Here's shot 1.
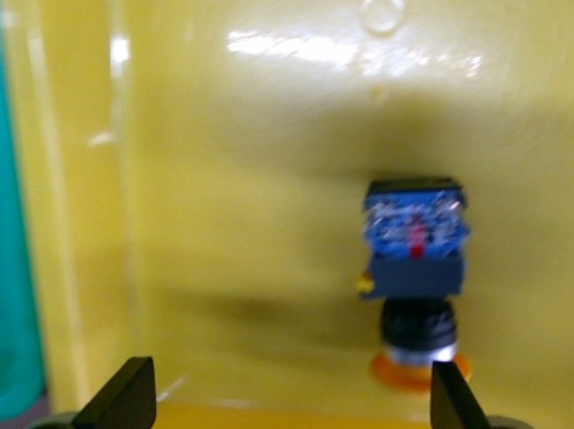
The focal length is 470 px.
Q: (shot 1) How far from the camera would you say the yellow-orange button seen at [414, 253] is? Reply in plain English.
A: The distance from the camera to the yellow-orange button seen at [414, 253] is 16 centimeters.
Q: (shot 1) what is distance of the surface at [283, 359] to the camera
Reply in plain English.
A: Seen from the camera, the surface at [283, 359] lies at a depth of 21 centimeters.
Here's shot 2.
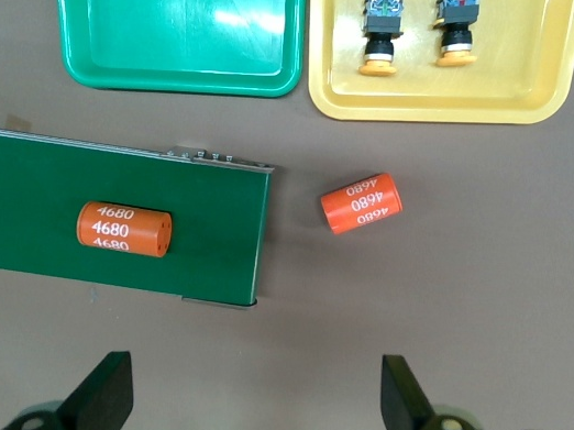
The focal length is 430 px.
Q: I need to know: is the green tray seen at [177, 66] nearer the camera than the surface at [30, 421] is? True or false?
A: false
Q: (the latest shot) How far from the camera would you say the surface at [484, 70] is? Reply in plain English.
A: The camera sees the surface at [484, 70] at a depth of 45 centimeters.
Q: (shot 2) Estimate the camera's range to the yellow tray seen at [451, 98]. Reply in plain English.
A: The yellow tray seen at [451, 98] sits 46 centimeters from the camera.
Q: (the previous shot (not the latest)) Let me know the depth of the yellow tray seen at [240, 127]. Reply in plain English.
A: The yellow tray seen at [240, 127] has a depth from the camera of 19 centimeters.
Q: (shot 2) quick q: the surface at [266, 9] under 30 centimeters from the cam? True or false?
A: false
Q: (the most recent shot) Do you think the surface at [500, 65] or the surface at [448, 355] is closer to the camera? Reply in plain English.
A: Looking at the surface at [500, 65] and the surface at [448, 355], what sits nearer the lens is the surface at [500, 65].
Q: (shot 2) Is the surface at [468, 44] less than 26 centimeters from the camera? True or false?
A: false
